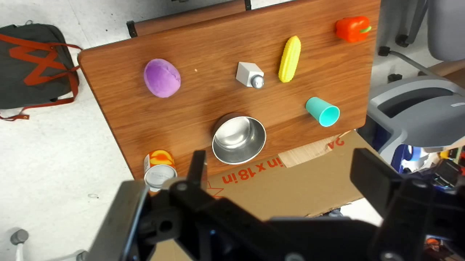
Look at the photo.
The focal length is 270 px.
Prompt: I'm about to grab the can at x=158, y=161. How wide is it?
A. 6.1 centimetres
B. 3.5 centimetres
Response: A.

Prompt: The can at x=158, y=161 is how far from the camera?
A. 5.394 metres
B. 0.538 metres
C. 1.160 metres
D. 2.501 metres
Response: B.

